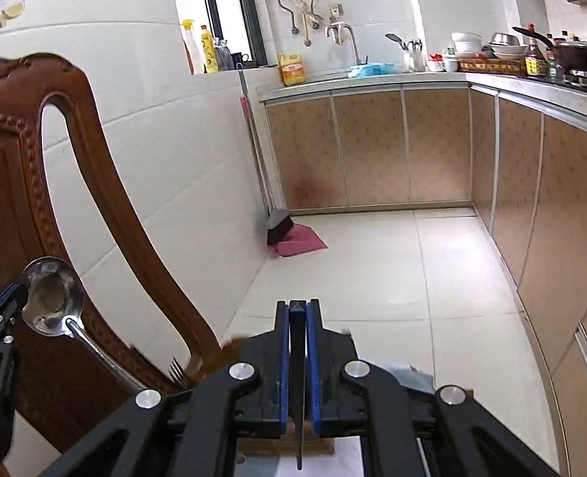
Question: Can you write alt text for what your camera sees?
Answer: A kitchen with pale floor tiles and patterned brown cabinets, seen past a dark gripper, with a wooden chair back and a metal ladle on the left.

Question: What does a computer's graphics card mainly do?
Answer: Renders images for display

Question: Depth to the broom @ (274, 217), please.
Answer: About 158.1 cm.

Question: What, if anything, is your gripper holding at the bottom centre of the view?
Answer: A thin, dark, upright stick-like object

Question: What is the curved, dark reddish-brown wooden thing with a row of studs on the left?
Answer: It looks like the back of a carved wooden chair.

